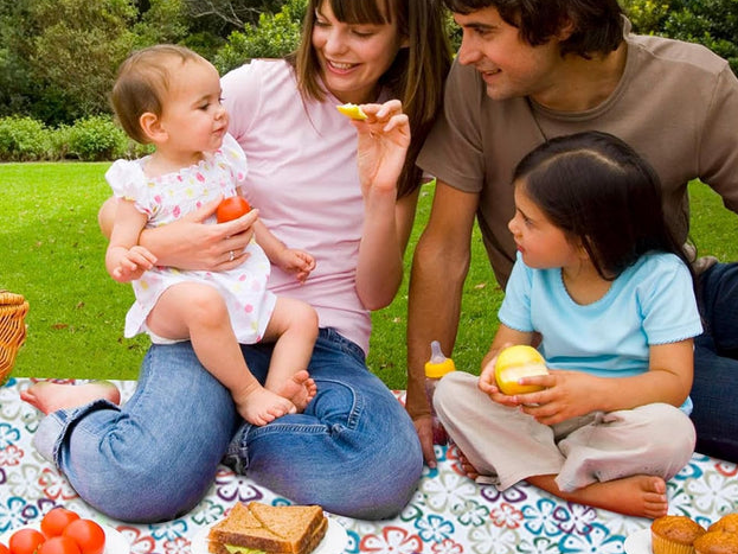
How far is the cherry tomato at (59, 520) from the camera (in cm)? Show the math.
Endpoints: (72, 511), (46, 537)
Actual span ≈ 10.1 cm
Span in pixels = sqrt((72 - 46)^2 + (537 - 511)^2) = 37 px
Focal length ≈ 1010 px
Distance = focal length * actual span / span in pixels = 1010 * 10.1 / 37 = 275.7 cm
